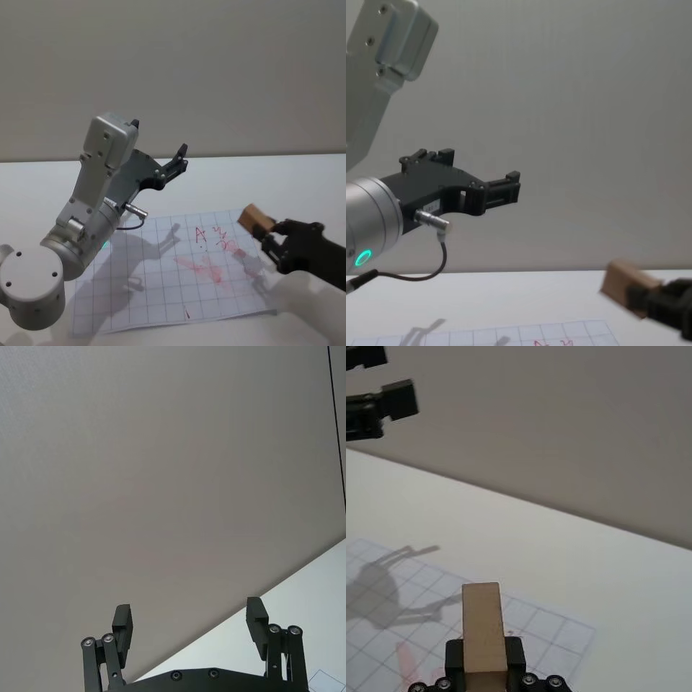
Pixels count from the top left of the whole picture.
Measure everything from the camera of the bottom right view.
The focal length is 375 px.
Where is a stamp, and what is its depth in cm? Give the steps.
Position in the image: (481, 631)
Edge pixels: (464, 642), (504, 639)
Apparent size = sqrt((504 - 464)**2 + (642 - 639)**2) = 40 px
Actual size ~ 1.8 cm
Depth = focal length * actual size / apparent size = 375 * 1.8 / 40 = 16.9 cm
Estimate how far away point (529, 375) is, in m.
0.383
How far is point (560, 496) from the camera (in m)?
0.444
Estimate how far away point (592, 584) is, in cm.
34.6
